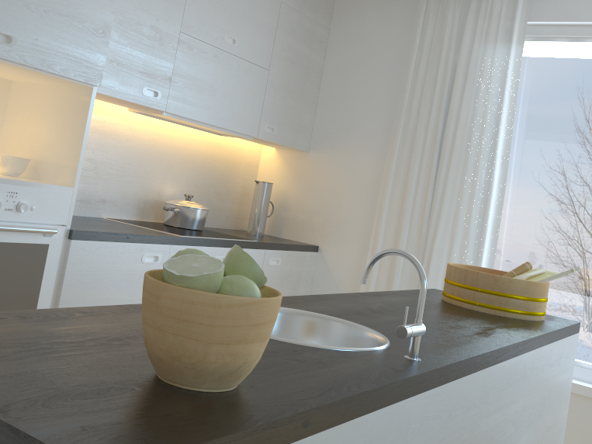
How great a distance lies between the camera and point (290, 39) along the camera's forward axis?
13.9 feet

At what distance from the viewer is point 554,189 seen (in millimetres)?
3846

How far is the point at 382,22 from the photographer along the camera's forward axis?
4.37 meters

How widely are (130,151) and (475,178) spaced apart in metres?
1.95

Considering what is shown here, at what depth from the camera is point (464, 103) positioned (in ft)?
13.0

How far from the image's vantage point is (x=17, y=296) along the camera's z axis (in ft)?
8.86

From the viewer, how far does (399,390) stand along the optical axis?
1.25 metres

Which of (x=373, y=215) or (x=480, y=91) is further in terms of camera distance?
(x=373, y=215)

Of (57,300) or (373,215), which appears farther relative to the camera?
(373,215)

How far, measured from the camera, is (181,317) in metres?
0.94

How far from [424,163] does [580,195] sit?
0.88 meters

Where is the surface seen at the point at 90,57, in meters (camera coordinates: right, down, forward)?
(-0.84, -0.67, 2.74)

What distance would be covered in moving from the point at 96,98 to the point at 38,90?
369 millimetres

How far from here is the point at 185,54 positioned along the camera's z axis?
3473 mm

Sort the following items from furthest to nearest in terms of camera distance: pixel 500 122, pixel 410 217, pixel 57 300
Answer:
pixel 410 217 > pixel 500 122 > pixel 57 300

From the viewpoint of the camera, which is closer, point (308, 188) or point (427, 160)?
point (427, 160)

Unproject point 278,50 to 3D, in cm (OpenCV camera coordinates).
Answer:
(-11, -105, 413)

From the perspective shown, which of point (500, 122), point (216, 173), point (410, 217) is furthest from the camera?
point (216, 173)

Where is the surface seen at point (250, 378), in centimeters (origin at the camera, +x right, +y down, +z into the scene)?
(-7, 24, 109)

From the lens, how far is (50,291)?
2823 millimetres

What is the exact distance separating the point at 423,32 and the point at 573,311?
6.03 feet

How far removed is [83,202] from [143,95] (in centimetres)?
70

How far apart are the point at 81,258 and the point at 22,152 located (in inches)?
22.4
